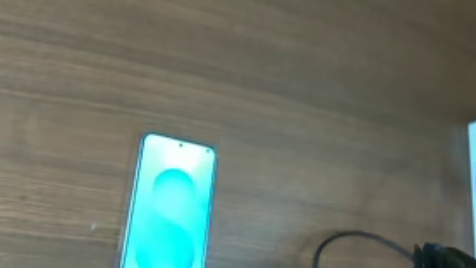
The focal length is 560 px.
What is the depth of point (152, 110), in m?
0.49
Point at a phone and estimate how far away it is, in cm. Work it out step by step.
Position in the image: (162, 260)
Edge pixels: (127, 224), (208, 233)
Size in the image = √((208 − 127)² + (233 − 224)²) = 81 px
Real size ≈ 7.0 cm
Distance = focal length × real size / size in the image = 560 × 7.0 / 81 = 48.4 cm
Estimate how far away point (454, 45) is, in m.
0.67
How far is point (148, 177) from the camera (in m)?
0.46
